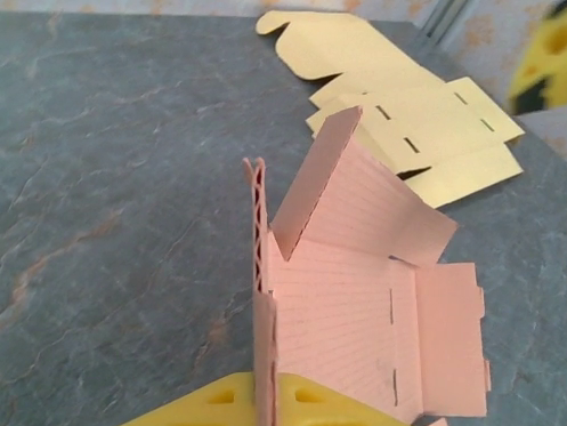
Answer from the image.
excess range of the spot at <183, 194> relative to the pink panels @ <356, 312> - 4.7 in
the spot at <403, 143> distance to camera - 17.2 in
real distance the pink panels @ <356, 312> to the spot at <22, 275> - 7.3 in
far object the spot at <81, 203> vs the spot at <22, 275> - The spot at <81, 203>
the spot at <245, 284> depth from viewpoint - 11.8 in
the spot at <212, 275> depth - 11.5 in
the spot at <474, 408> z distance from camera - 10.6 in
